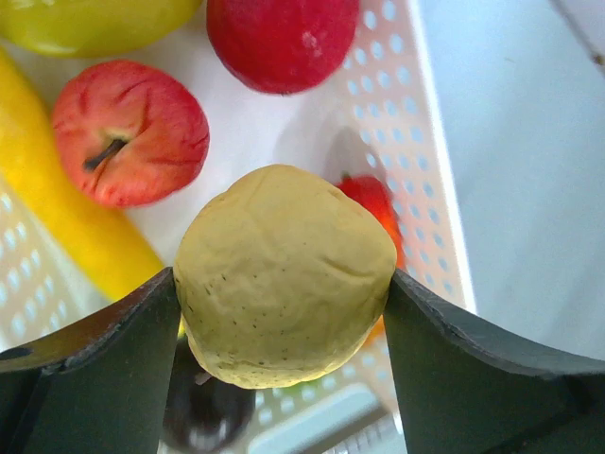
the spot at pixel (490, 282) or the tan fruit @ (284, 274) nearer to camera The tan fruit @ (284, 274)
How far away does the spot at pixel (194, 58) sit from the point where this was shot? 8.8 inches
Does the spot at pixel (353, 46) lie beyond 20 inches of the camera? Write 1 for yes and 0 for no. 0
